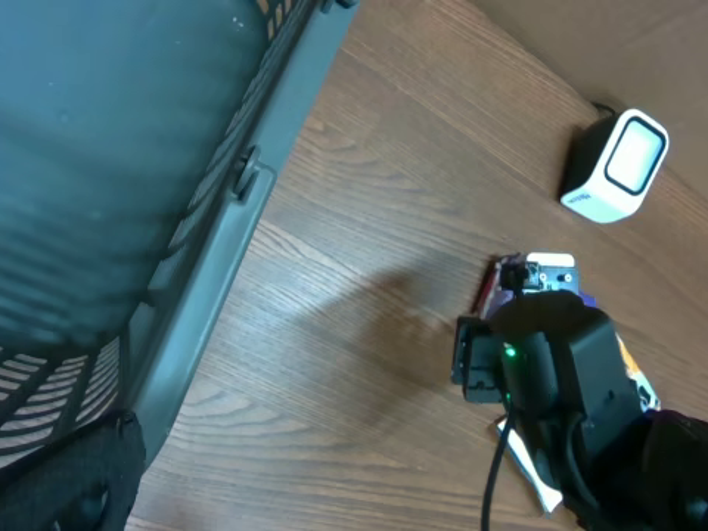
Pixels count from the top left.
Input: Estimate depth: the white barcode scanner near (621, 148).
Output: 22.6in.
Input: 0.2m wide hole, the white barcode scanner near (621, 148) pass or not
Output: Yep.
